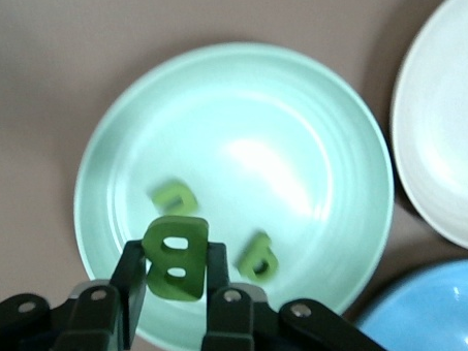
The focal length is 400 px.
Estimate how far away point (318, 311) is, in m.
0.109
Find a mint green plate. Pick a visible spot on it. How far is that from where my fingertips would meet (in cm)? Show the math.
Where the fingertips would meet: pixel (175, 277), depth: about 16.4 cm
Mint green plate: pixel (276, 147), depth: about 26.4 cm
Ahead = object depth - fingertip depth = 26.4 - 16.4 = 10.0 cm
Right of the fingertips: about 6.0 cm
Down from the fingertips: about -4.8 cm
Total distance = sqrt(ahead^2 + right^2 + down^2) = sqrt(10.0^2 + 6.0^2 + (-4.8)^2) = 12.6 cm
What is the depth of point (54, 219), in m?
0.254
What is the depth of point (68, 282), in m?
0.261
